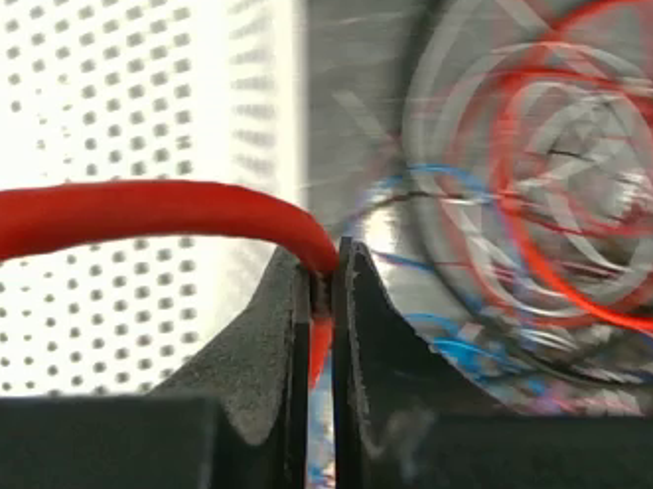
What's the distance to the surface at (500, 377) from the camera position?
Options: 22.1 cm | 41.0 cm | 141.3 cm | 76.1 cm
41.0 cm
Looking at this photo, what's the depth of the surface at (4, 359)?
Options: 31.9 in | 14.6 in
14.6 in
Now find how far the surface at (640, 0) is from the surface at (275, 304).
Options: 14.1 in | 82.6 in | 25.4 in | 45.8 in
14.1 in
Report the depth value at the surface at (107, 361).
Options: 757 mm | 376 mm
376 mm
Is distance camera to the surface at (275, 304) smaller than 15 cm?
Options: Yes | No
Yes
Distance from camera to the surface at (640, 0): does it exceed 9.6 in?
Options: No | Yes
Yes
